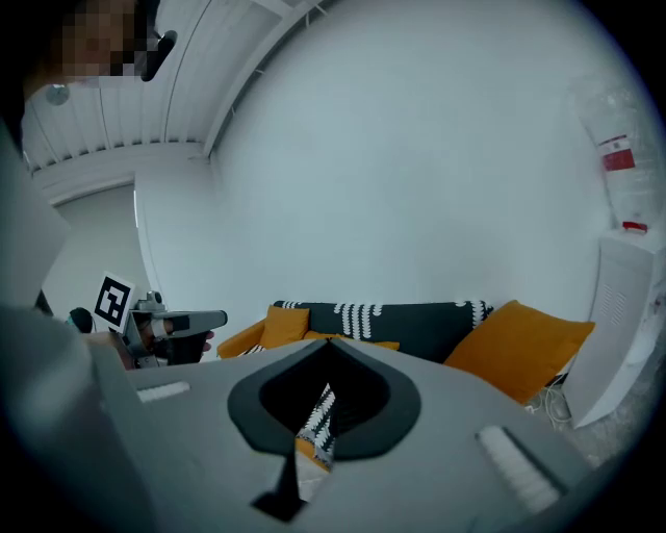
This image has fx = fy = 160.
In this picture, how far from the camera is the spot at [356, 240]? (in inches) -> 34.2
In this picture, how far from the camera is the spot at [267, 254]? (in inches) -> 55.1
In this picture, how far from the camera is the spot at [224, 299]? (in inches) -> 69.8
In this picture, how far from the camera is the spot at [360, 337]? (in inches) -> 34.4
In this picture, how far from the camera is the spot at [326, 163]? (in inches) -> 33.5
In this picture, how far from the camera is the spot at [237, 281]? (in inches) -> 76.2
